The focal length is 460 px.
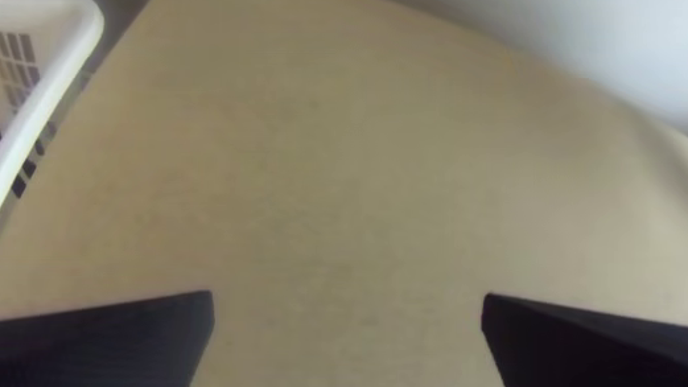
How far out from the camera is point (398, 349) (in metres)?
0.279

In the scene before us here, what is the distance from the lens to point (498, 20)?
59.8 cm

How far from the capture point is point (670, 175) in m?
0.479

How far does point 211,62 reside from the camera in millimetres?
367

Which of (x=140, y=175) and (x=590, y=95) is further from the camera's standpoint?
(x=590, y=95)

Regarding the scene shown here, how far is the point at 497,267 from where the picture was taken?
33.2 centimetres

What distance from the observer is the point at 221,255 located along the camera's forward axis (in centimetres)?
28.2

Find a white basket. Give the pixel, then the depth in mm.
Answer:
(41,89), 279 mm

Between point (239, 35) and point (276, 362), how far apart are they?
0.942ft

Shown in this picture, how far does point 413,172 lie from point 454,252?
73mm

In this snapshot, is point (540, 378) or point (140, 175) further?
point (140, 175)

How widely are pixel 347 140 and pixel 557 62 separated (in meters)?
0.460

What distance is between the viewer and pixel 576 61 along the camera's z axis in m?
0.626

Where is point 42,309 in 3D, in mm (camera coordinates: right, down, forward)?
(-184, 71, 228)

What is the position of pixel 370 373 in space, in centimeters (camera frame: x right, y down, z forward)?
(1.6, 11.1, 26.6)

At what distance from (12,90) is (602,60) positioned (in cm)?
82.1

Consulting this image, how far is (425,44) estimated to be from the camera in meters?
0.459

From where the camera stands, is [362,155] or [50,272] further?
[362,155]
